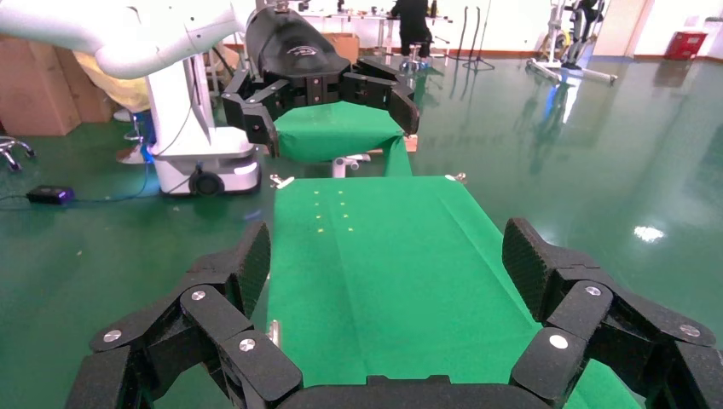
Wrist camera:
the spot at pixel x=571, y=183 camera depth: 2245 millimetres
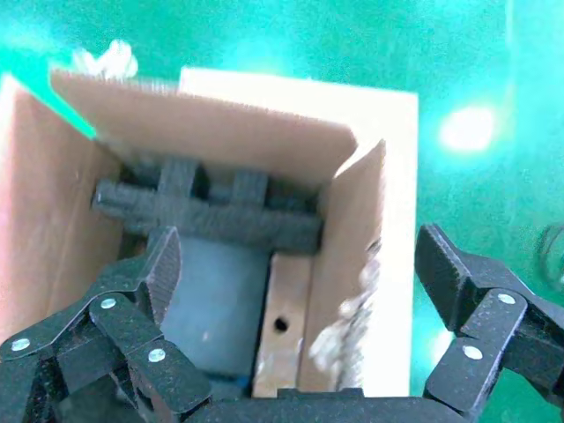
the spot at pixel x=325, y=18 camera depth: 488 millimetres
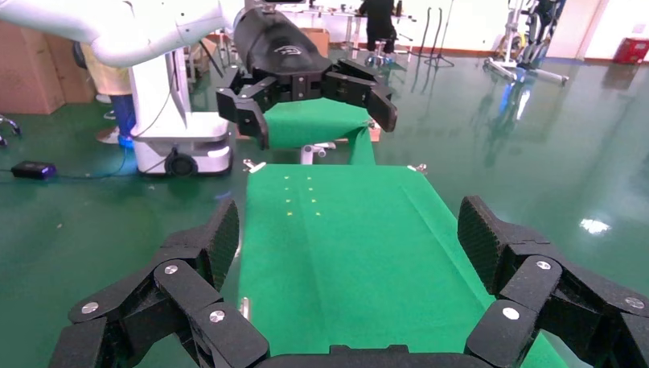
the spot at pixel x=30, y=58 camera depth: 2385 millimetres
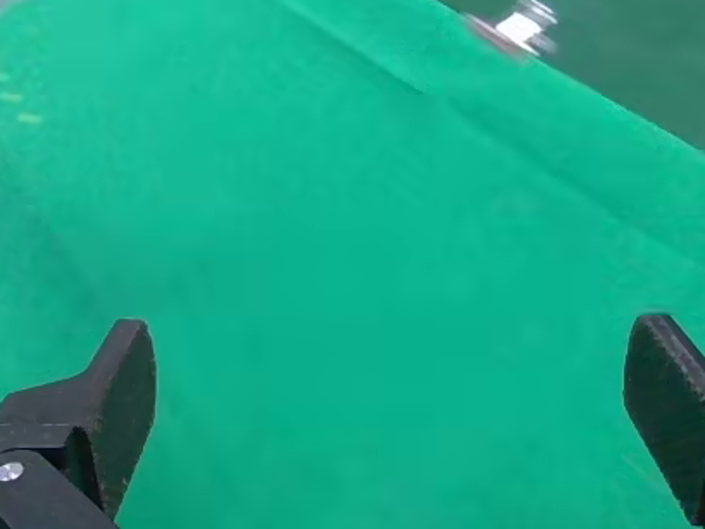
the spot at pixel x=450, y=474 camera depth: 444 millimetres
